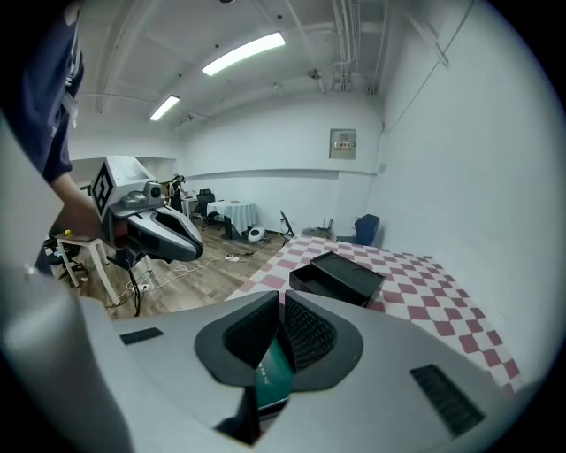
**Which is the far one, the spot at <224, 151> or the spot at <212, 180>? Answer in a sentence.**
The spot at <212, 180> sits farther back.

**Which sits closer to the camera, the spot at <187, 188> or the spot at <182, 272>, in this frame? Tell me briefly.**
Going with the spot at <182, 272>.

**distance the spot at <301, 221> and the spot at <212, 180>
Report lengths in m. Tell me briefly.**
roughly 2.86 m

